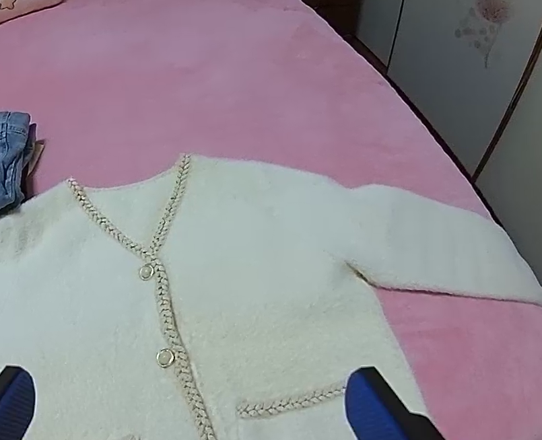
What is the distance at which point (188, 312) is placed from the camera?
492 millimetres

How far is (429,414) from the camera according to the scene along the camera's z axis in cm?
42.6

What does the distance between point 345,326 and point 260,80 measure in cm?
53.9

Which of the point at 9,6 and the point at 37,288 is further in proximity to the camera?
the point at 9,6

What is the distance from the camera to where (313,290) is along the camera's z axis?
52.2 centimetres

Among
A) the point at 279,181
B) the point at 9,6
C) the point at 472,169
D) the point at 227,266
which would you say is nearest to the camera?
the point at 227,266

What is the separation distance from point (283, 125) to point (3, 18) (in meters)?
1.06

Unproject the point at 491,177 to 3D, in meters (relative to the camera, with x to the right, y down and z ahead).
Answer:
(0.846, -0.172, 1.401)

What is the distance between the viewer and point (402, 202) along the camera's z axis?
62.8cm

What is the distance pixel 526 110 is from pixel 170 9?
115.6cm

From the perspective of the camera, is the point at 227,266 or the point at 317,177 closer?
the point at 227,266

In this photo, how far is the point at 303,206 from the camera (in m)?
0.60

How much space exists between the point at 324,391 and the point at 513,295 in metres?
0.35

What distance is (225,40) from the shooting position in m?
0.93

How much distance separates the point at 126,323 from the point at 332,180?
37.4 centimetres

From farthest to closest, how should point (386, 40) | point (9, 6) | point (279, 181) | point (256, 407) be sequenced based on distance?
point (386, 40), point (9, 6), point (279, 181), point (256, 407)

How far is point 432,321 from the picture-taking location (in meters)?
0.51

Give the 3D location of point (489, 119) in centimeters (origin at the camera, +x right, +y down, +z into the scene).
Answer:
(81.6, -37.2, 132.8)

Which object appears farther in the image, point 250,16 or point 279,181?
point 250,16

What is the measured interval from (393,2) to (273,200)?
5.112ft

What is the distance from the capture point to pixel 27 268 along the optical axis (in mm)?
494

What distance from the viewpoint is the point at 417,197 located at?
639 millimetres

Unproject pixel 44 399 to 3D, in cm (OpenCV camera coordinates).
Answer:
(-25.5, 20.7, 38.7)
